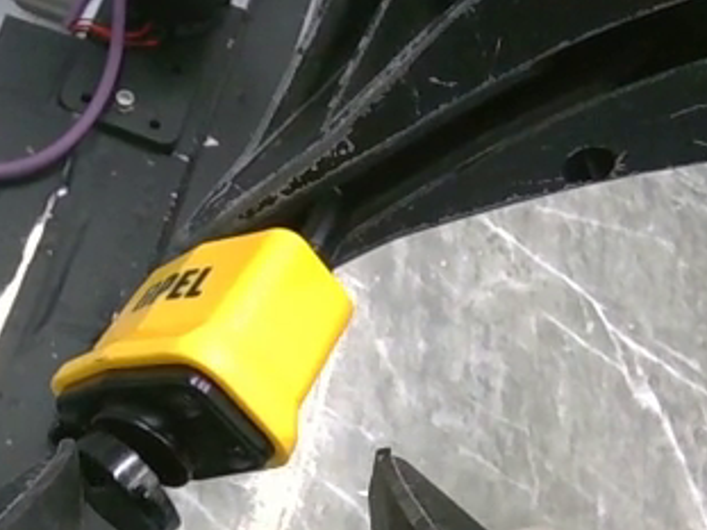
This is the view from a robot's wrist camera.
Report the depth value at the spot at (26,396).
16.7 in.

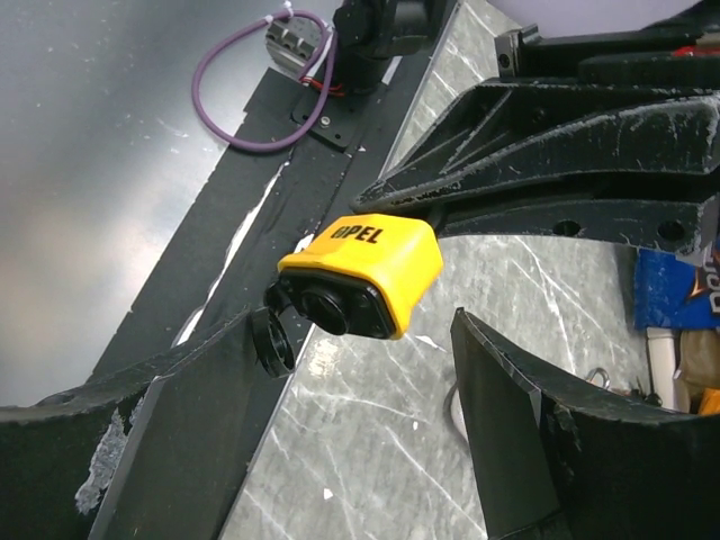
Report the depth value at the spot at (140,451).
2.9 in.

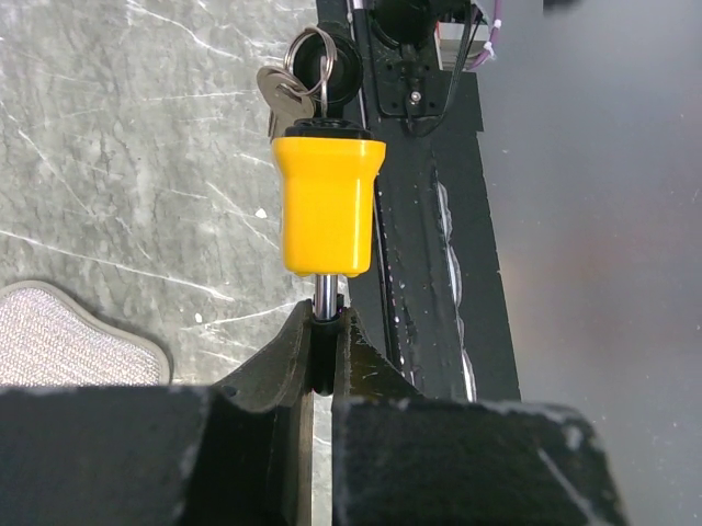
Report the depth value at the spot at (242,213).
15.2 in.

